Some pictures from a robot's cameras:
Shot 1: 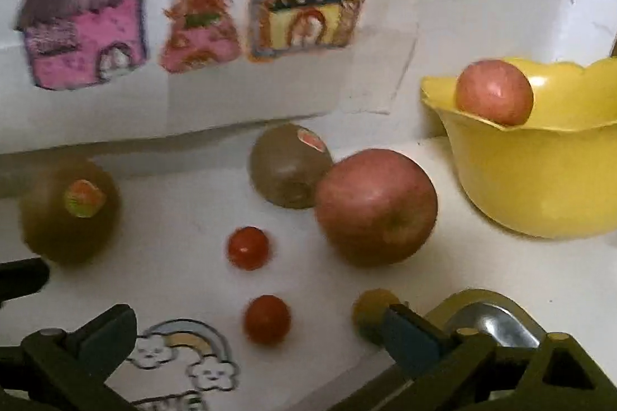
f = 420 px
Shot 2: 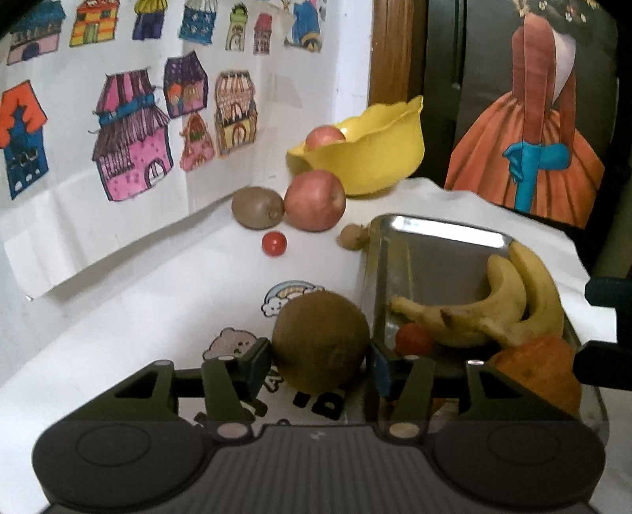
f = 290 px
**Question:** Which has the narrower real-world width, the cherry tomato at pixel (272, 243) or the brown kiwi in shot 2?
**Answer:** The cherry tomato.

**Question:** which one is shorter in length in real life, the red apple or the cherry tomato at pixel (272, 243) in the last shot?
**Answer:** The cherry tomato.

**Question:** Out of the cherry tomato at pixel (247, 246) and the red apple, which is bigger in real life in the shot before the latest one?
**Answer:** The red apple.

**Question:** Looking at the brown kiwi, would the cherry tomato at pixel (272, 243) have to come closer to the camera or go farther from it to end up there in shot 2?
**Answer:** Closer.

